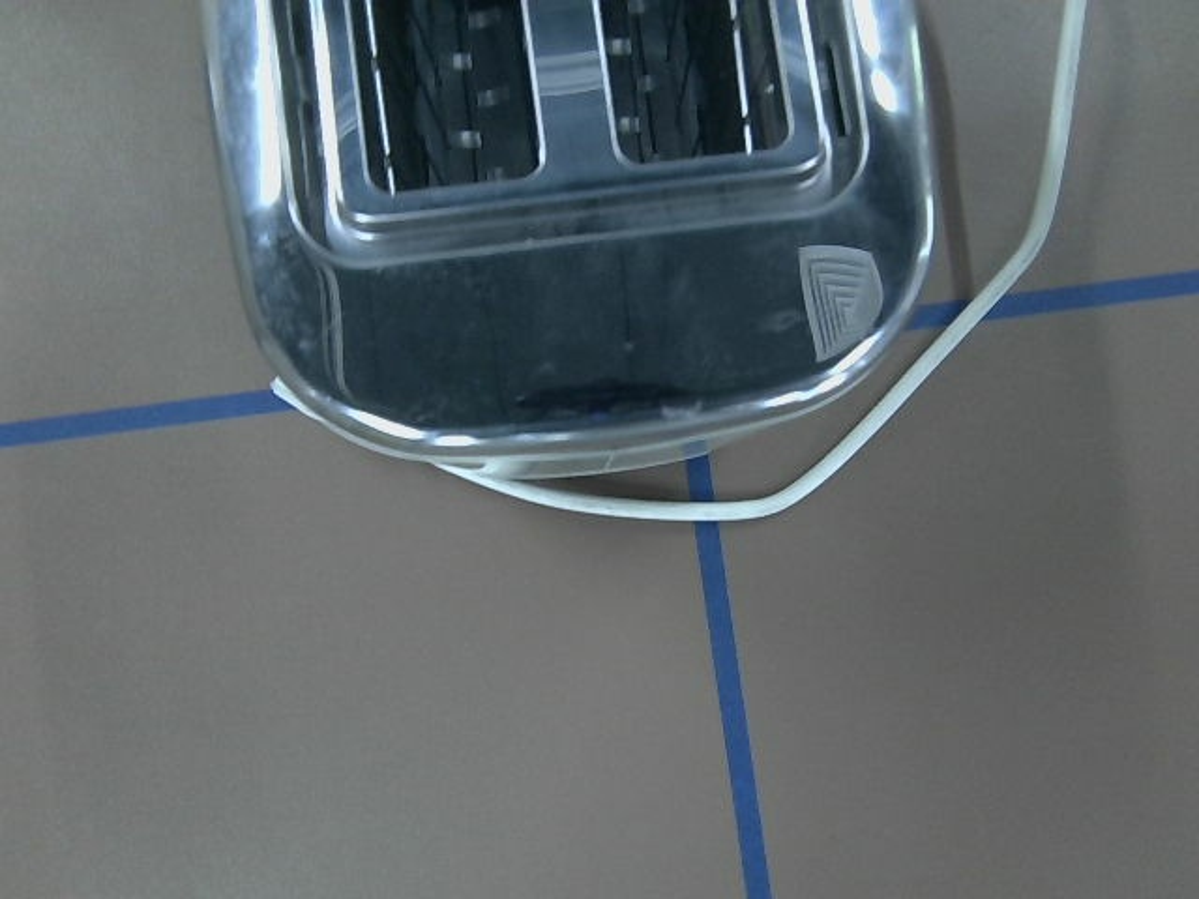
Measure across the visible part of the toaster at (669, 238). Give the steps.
Physical span ≈ 14.7 cm
Edge pixels: (235, 238), (930, 238)
Span in the image = 930 − 235 = 695 px
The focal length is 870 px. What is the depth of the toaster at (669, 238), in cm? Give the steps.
Depth = focal length × physical span ÷ span in the image = 870 × 14.7 ÷ 695 = 18.4 cm
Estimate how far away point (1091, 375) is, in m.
0.367
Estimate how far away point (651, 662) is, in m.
0.360
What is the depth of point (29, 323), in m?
0.368
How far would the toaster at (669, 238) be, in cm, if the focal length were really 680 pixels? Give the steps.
Depth = focal length × physical span ÷ span in the image = 680 × 14.7 ÷ 695 = 14.4 cm
